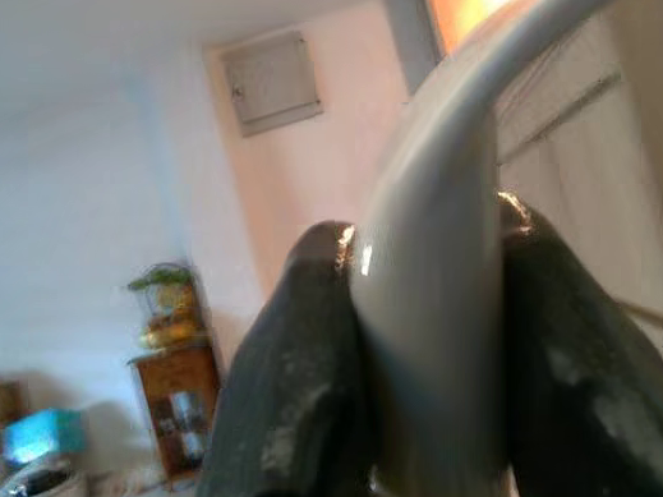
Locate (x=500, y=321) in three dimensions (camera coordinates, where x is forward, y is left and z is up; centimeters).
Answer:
(6.4, -2.1, -0.9)

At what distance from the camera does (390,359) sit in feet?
0.214

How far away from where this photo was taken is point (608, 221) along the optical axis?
736 millimetres

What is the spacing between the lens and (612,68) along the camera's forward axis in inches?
25.34

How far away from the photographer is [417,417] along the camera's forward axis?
0.067 m

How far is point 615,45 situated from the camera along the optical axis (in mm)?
640

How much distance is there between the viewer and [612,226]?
2.399 feet

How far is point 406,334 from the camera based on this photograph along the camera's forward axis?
0.064 meters

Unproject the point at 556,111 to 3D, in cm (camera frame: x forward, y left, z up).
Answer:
(81.8, -36.6, 22.3)

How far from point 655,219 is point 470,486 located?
687mm

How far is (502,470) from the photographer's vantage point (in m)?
0.069

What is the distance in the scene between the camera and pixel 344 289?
67 millimetres

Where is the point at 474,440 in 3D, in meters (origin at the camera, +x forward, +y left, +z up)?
(0.067, -0.019, -0.025)
